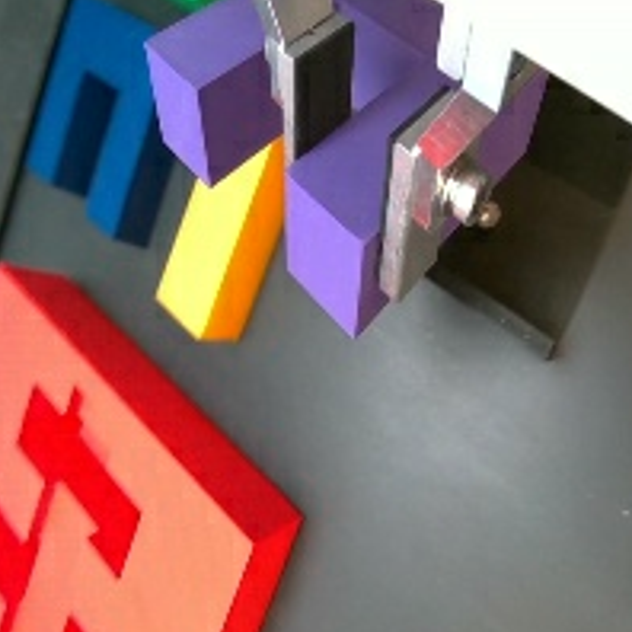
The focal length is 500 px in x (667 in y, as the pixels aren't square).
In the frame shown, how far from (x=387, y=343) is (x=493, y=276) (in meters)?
0.060

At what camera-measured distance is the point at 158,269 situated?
1.114 ft

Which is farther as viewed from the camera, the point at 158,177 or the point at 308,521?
the point at 158,177

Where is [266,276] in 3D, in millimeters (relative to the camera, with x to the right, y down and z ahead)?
(-30, -18, 301)

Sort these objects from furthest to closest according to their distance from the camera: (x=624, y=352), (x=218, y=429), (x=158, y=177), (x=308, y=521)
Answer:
(x=158, y=177), (x=218, y=429), (x=308, y=521), (x=624, y=352)

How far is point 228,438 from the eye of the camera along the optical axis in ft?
0.998

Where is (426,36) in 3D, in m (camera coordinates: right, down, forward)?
(0.041, -0.078, 0.186)

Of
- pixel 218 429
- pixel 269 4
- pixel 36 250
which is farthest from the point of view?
pixel 36 250

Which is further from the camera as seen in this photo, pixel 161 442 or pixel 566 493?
pixel 161 442

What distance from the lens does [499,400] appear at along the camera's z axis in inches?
9.41

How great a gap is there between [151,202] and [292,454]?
0.157 m

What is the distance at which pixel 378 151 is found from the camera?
152 mm

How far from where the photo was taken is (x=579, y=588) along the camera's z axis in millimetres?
219

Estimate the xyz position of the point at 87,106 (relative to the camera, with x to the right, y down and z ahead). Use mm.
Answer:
(-159, -109, 351)

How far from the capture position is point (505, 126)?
6.67 inches

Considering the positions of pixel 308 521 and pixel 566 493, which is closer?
pixel 566 493

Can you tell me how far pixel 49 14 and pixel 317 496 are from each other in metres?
0.339

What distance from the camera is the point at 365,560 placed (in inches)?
10.42

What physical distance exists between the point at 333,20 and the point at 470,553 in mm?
193

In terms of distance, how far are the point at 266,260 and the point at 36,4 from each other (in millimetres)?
251

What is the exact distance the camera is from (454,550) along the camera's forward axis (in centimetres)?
24.4

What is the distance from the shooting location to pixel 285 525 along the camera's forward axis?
26.2 cm

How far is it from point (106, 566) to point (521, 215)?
0.257 m
